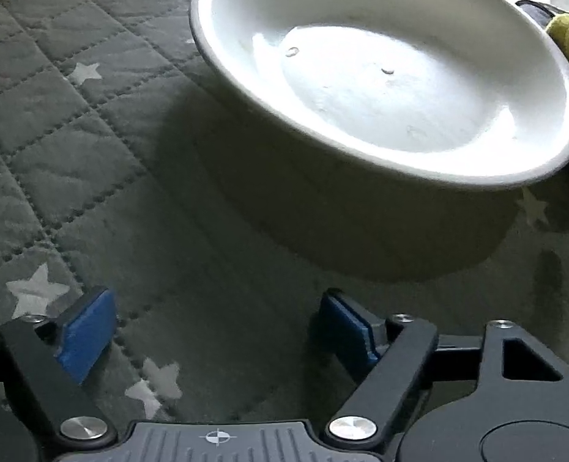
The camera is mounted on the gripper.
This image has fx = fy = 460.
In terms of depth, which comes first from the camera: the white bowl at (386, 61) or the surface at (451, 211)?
the surface at (451, 211)
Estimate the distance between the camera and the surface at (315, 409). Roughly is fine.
~15 centimeters
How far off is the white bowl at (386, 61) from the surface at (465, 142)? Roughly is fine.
~7 centimeters
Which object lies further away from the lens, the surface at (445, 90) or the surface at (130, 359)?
the surface at (445, 90)
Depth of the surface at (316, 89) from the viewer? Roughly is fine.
~23 centimeters
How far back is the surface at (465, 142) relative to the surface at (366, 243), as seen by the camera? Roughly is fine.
~3 centimeters
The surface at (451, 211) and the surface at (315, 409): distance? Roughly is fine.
~11 centimeters
